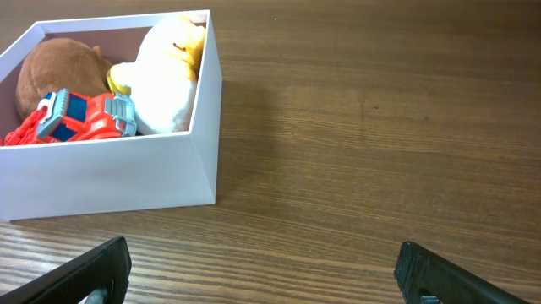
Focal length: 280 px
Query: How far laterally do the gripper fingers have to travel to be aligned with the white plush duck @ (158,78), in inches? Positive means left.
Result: +4.0
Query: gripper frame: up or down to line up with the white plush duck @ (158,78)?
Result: up
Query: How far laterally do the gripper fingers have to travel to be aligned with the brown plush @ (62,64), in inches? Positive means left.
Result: +7.7
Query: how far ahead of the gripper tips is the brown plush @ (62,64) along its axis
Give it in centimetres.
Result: 19.3
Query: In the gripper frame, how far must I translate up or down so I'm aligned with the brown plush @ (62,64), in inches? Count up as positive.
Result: +1.5
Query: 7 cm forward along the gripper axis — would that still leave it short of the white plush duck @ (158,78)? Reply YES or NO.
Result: YES
